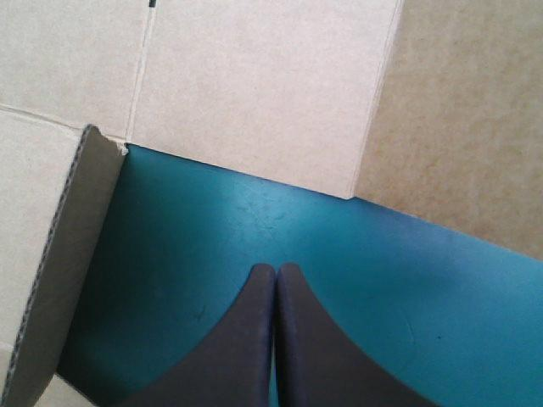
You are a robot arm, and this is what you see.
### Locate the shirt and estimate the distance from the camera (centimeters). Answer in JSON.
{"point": null, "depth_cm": null}

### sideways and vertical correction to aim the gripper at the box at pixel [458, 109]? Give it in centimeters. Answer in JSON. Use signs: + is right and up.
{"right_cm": 5.6, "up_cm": 4.9}

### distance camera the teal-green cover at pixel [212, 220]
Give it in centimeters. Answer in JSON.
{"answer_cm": 18.2}

